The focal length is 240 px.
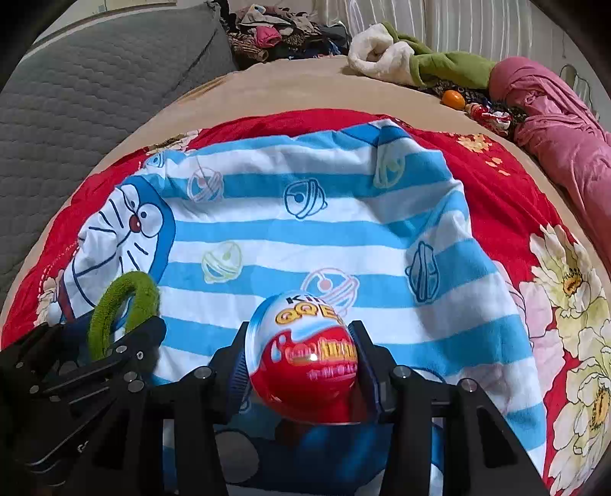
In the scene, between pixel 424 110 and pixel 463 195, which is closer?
pixel 463 195

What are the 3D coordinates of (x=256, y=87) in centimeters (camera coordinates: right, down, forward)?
(-13.4, -51.3, 51.9)

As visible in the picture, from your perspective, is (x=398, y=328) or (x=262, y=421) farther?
(x=398, y=328)

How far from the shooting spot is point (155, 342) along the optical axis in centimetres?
12.1

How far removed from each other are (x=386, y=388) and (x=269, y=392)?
0.150 ft

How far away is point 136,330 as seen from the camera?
0.11 m

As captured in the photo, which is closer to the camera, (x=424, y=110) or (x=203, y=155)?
(x=203, y=155)

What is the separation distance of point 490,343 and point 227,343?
14.6 centimetres

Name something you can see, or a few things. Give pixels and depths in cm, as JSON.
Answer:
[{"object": "blanket", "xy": [305, 236], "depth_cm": 17.3}]

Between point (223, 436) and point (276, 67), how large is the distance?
1216mm

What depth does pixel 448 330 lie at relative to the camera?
0.357 feet

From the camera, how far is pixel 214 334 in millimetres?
139

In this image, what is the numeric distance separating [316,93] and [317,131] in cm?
32.5

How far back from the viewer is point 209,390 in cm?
6.9

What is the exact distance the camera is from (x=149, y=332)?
0.386 feet

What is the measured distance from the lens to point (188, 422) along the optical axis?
51mm

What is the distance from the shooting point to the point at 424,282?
133 mm

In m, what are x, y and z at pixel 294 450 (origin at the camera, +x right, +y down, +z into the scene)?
(-0.005, 0.096, 0.095)
